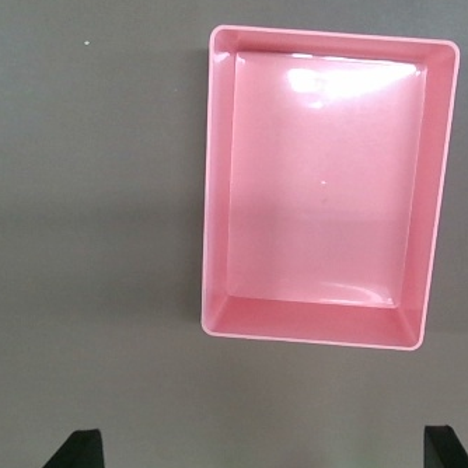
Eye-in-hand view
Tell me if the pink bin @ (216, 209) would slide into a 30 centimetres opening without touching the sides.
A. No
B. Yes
B
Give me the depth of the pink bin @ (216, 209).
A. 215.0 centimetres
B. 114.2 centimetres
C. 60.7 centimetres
C
